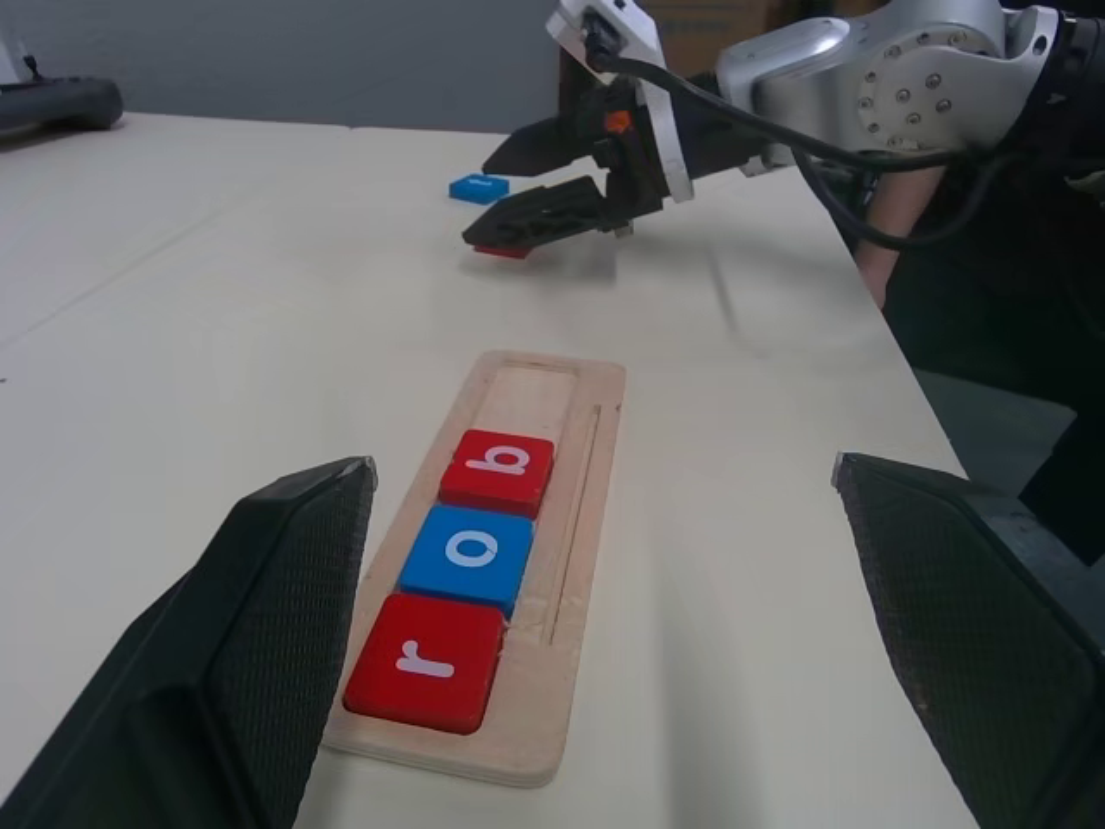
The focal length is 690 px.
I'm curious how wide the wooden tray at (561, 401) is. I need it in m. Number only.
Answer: 0.056
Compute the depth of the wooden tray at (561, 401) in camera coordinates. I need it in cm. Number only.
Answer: 24.0
